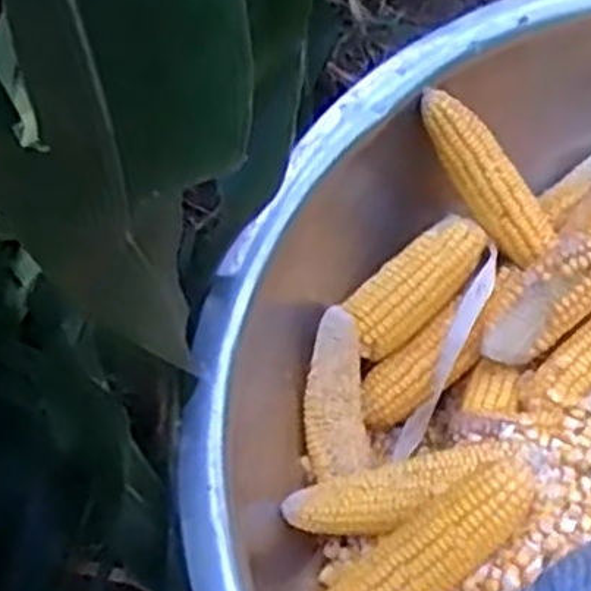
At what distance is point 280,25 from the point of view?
460mm

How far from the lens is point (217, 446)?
0.57m

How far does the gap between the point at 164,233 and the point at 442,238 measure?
0.29 metres

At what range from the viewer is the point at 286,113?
553 mm

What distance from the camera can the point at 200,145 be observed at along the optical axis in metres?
0.37

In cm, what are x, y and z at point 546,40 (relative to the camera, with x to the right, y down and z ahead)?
(20.7, -21.2, 73.2)

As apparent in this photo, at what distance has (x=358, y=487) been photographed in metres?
0.59

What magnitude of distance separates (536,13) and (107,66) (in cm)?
44.4

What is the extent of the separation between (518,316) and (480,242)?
0.236ft

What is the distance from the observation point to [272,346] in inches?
27.55

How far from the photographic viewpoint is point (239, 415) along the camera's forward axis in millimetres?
695

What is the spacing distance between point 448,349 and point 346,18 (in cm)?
43.7

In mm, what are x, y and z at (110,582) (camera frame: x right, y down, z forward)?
(-130, 205, 677)

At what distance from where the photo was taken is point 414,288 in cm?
66.9

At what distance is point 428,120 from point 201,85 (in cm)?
34.1

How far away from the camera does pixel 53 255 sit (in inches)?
16.52

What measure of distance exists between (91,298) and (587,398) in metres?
0.35

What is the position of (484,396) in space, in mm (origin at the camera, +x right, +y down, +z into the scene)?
(139, 74, 660)
